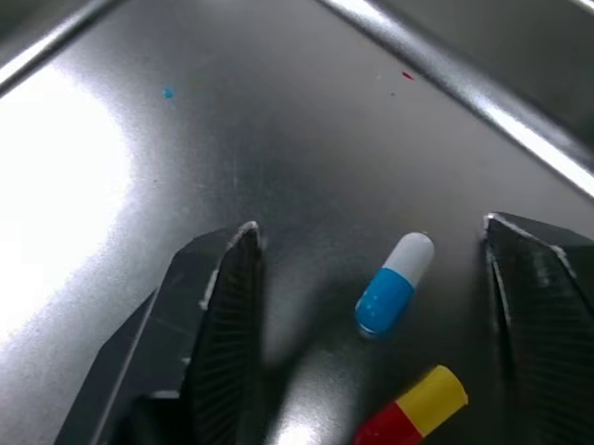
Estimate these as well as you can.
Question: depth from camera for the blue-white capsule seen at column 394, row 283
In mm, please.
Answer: Approximately 97mm.

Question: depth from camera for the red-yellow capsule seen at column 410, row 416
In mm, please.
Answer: Approximately 88mm.

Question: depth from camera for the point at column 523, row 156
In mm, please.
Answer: Approximately 107mm.

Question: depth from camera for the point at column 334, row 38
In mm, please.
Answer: Approximately 123mm.

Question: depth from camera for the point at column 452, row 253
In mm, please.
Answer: Approximately 102mm.

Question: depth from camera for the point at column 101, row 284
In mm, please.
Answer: Approximately 106mm.

